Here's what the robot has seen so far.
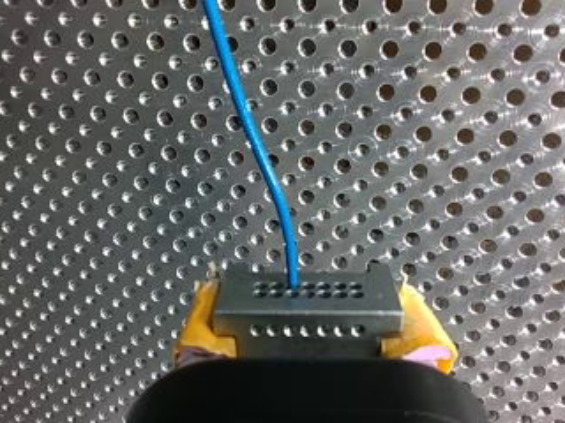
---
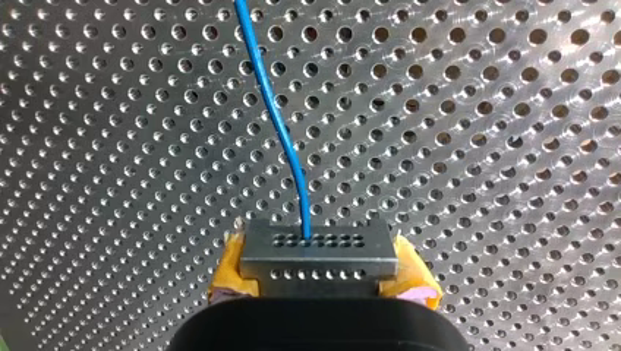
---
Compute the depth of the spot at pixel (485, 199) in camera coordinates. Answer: 28.3 centimetres
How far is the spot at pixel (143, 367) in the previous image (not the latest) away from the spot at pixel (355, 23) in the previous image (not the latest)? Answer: 27.5 centimetres
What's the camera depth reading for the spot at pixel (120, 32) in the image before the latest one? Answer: 28.4 centimetres
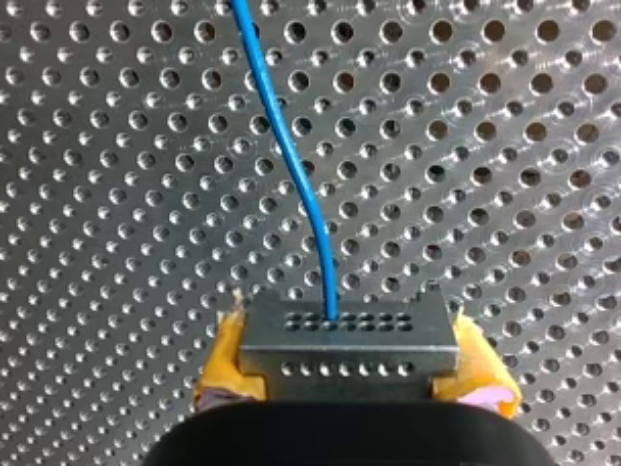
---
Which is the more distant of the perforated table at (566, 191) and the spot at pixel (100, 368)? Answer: the spot at pixel (100, 368)
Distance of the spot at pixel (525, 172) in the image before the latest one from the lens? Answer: 26.8 centimetres
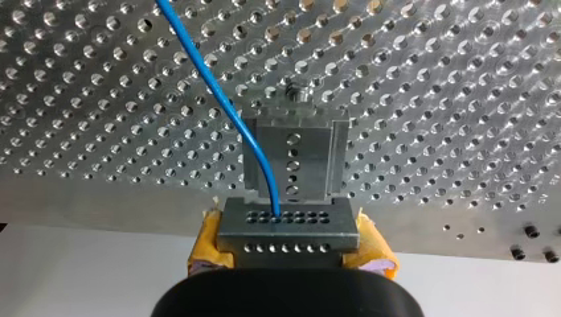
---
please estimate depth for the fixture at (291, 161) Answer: 12.8 centimetres
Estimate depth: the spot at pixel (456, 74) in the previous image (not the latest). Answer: 25.1 centimetres
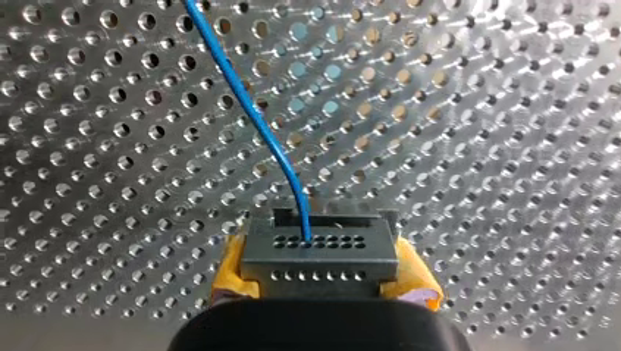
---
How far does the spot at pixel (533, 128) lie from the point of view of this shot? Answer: 26.0 centimetres
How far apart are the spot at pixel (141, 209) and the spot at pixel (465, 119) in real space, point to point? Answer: 20.6 centimetres
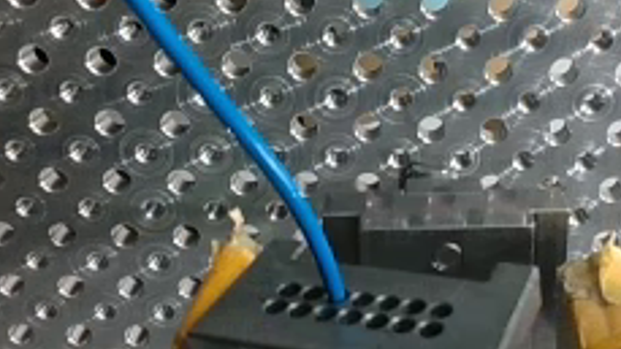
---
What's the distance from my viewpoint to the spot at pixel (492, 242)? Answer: 14.2 centimetres
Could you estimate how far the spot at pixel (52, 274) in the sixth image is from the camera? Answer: 29.1 centimetres
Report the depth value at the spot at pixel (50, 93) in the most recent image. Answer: 26.3 centimetres
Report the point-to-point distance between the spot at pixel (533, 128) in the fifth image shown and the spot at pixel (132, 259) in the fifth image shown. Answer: 26.3 centimetres
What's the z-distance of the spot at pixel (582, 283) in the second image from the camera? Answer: 30.3 centimetres
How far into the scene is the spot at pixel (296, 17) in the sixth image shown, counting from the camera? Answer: 24.4 centimetres
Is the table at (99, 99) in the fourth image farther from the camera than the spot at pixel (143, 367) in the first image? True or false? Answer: false
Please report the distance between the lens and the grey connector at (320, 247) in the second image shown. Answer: 11.9 centimetres
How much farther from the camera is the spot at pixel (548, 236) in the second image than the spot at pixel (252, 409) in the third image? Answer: 20.5 centimetres
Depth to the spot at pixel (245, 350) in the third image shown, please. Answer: 11.5 centimetres
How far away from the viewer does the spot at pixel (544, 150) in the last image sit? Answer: 25.5 centimetres
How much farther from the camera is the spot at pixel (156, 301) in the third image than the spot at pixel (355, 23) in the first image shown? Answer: 9.3 centimetres
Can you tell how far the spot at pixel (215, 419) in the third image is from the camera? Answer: 8.2 centimetres
